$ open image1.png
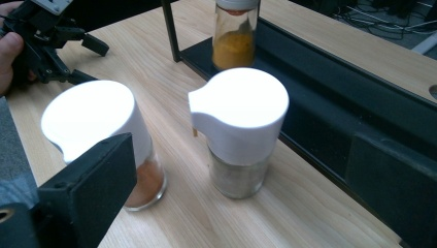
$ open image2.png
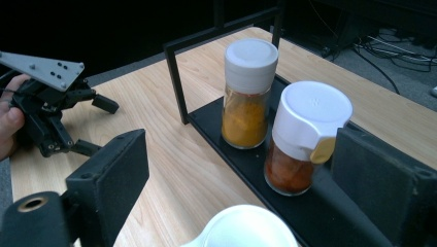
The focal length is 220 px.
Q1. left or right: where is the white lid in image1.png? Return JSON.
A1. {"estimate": "left"}

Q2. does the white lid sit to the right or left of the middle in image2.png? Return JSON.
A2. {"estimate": "right"}

